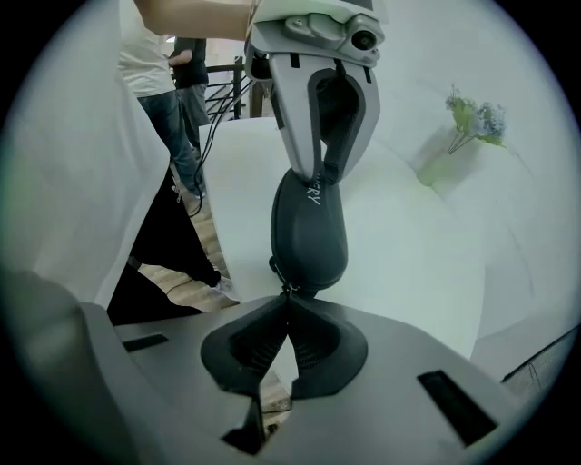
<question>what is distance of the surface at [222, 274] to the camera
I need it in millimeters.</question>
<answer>821 mm</answer>
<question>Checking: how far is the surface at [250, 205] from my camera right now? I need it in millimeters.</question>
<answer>176 mm</answer>
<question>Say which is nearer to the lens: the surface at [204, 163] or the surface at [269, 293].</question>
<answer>the surface at [269, 293]</answer>
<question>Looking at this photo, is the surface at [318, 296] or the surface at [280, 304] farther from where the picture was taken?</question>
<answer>the surface at [318, 296]</answer>
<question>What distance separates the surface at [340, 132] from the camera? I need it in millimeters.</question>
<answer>97 mm</answer>
